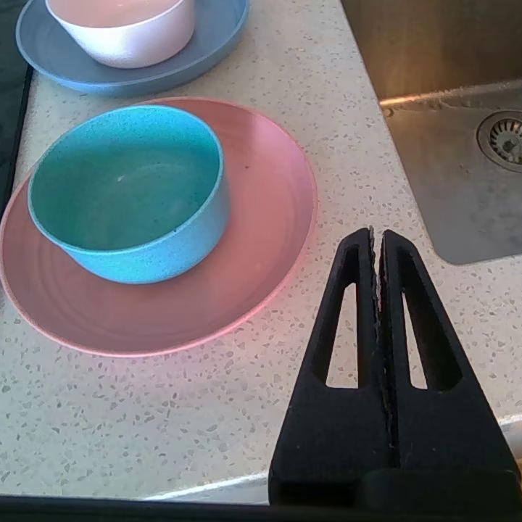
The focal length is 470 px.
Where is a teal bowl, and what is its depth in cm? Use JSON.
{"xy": [129, 198], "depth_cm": 32.7}
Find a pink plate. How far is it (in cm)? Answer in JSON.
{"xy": [106, 317], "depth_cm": 29.3}
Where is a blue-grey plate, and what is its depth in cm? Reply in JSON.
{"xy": [54, 55], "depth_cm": 39.4}
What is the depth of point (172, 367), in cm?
28.0
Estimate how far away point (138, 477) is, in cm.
25.0
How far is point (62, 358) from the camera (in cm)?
28.4
